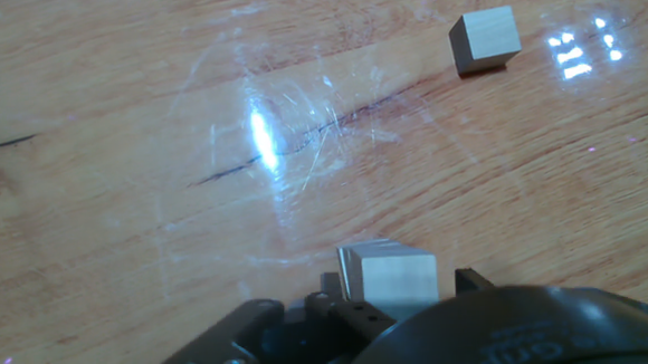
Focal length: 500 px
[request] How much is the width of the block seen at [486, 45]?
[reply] 41 mm
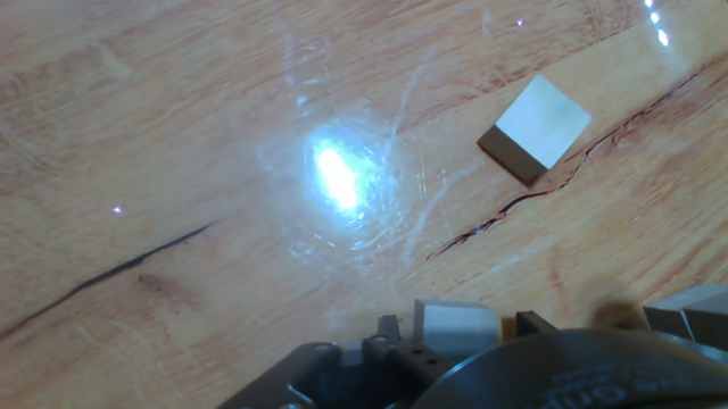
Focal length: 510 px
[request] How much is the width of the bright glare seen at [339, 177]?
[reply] 14 mm
